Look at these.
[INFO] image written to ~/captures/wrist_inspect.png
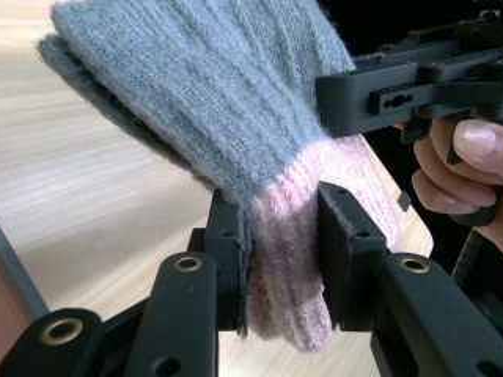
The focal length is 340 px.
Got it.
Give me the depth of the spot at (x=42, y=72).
Approximately 10.1 in
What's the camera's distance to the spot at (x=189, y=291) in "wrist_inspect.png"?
Approximately 2.4 in
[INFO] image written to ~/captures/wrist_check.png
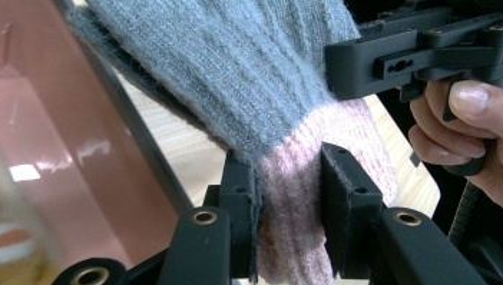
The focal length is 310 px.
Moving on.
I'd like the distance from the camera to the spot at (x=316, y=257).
Approximately 3.7 in
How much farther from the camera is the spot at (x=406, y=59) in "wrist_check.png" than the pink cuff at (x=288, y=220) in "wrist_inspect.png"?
1.6 in
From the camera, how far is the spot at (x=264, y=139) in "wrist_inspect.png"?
Approximately 3.6 in
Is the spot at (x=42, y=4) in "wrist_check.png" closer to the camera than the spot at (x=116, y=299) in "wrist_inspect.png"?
Yes
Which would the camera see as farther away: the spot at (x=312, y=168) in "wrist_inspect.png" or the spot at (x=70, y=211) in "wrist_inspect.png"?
The spot at (x=70, y=211) in "wrist_inspect.png"
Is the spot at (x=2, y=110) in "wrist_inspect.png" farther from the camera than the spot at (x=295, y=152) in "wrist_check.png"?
Yes
